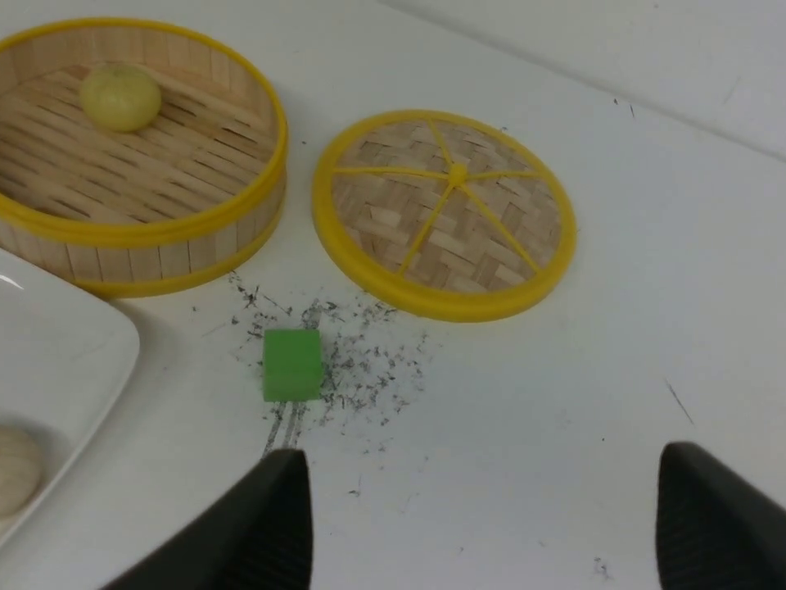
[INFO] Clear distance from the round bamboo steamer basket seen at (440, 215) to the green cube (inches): 2.8 inches
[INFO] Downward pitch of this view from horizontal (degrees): 51 deg
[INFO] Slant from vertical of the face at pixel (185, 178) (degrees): 89 deg
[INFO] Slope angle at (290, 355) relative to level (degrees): 5 deg
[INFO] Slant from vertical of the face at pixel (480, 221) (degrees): 81 deg
